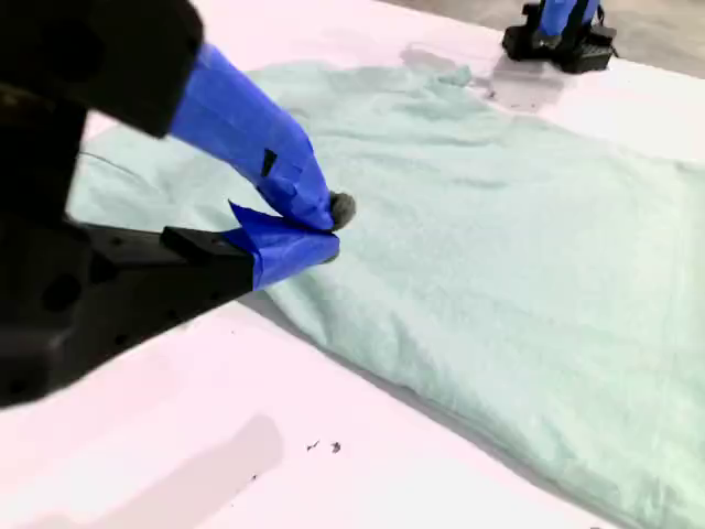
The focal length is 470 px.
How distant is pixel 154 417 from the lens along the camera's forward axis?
0.454ft

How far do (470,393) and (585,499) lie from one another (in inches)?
1.64

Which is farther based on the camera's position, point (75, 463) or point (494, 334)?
point (494, 334)

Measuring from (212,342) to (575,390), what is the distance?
12.2 centimetres

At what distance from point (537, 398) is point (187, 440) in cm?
10.7

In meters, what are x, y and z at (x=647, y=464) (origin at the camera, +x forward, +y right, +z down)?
(0.146, 0.081, 0.069)

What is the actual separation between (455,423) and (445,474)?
1.7cm

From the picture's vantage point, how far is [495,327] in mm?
177

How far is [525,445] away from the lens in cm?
14.4

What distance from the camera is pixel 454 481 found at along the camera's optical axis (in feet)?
0.44

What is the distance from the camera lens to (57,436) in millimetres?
132

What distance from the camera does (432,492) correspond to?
13.1 centimetres

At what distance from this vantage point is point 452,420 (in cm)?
14.8

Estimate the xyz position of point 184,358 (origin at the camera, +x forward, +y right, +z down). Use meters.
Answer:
(0.154, -0.062, 0.037)

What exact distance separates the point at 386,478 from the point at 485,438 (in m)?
0.03

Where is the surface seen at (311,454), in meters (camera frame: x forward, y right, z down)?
(0.134, -0.018, 0.061)

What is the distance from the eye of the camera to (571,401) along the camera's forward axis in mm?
158

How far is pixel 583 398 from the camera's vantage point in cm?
16.0

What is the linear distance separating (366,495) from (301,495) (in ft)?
0.06
